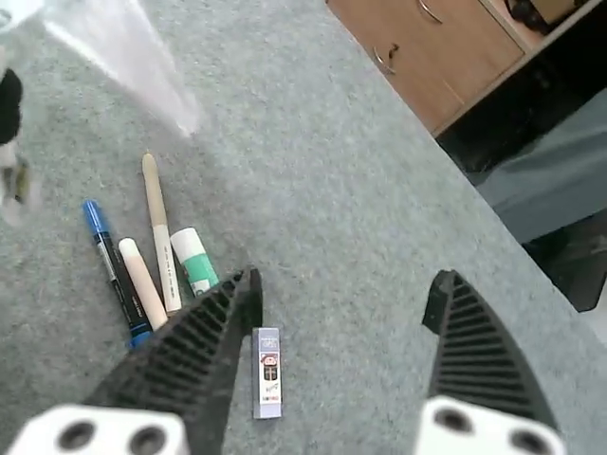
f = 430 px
[request] Give the 3D distance separating pixel column 342, row 263 and pixel column 171, row 383. (in centimetres) Reply in plain English.
[reply] Straight-line distance, pixel column 342, row 263 to pixel column 171, row 383: 29.7 centimetres.
[request] Could you estimate how far pixel column 171, row 383 is from the camera (centimetres)? Reply in plain English.
[reply] The distance between the lens and pixel column 171, row 383 is 8.6 centimetres.
[request] Tell me which of pixel column 562, row 203 and pixel column 524, row 372 is more distant from the lens. Reply in plain English.
[reply] Depth comparison of pixel column 562, row 203 and pixel column 524, row 372: the farther is pixel column 562, row 203.
